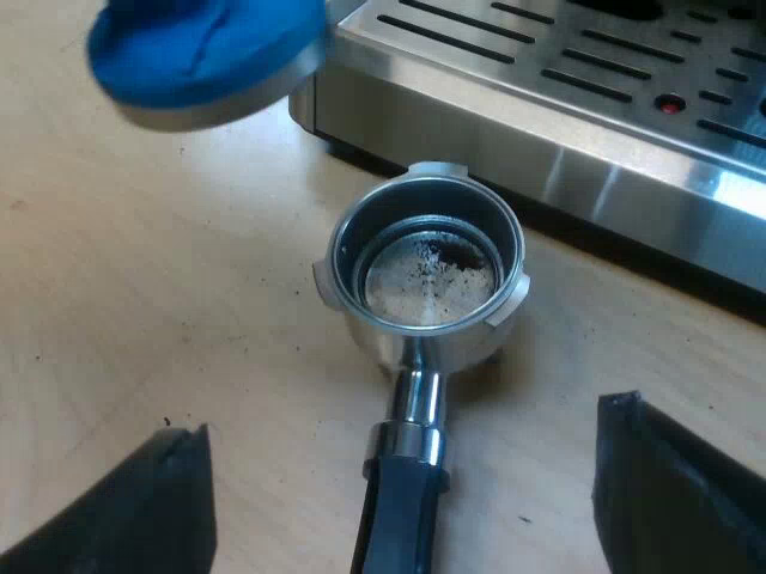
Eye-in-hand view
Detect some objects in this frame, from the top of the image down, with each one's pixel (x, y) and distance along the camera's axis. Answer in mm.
- stainless steel espresso machine: [643, 121], 260 mm
- metal portafilter: [424, 270], 241 mm

